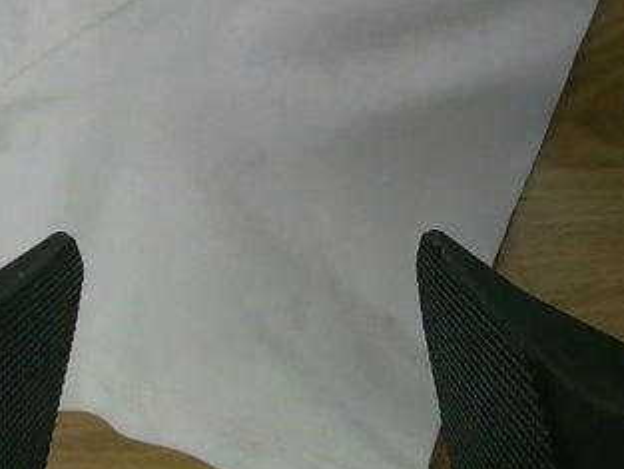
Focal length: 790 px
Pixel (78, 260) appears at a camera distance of 144 mm.
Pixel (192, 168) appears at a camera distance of 218 mm.
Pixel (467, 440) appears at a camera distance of 116 mm.
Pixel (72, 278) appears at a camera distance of 141 mm.
